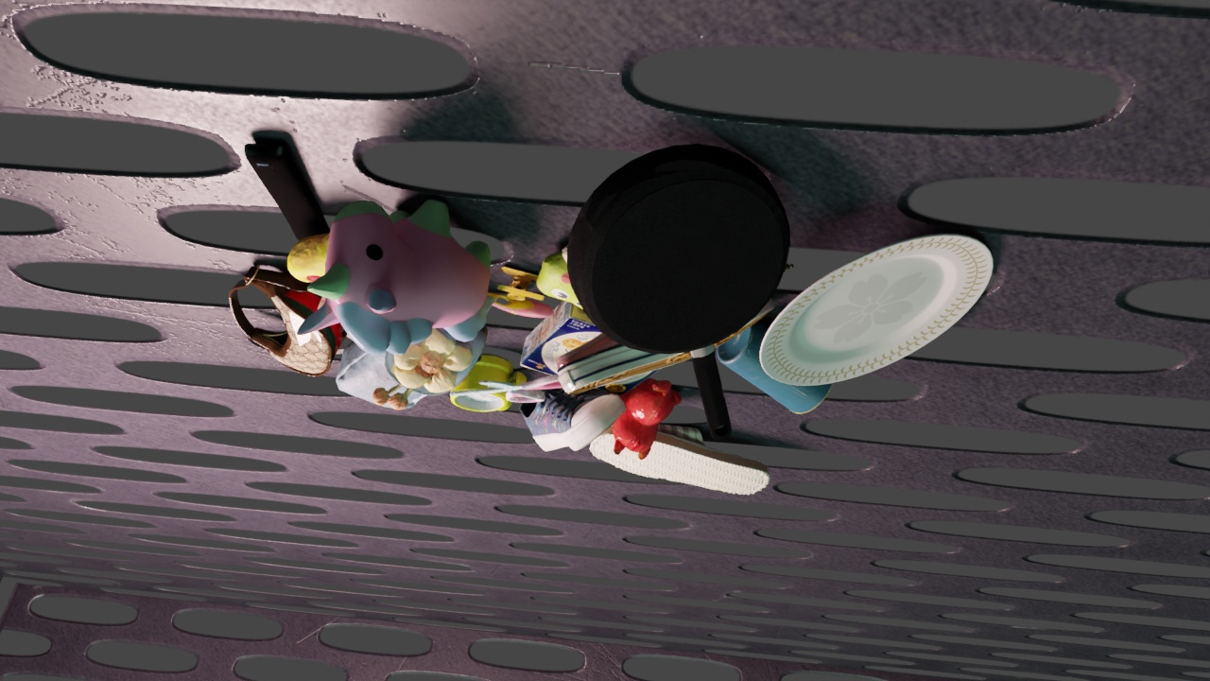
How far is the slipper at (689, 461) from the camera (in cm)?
128.4
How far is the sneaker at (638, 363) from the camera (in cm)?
91.5
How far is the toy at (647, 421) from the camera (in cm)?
112.6
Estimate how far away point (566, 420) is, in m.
1.09
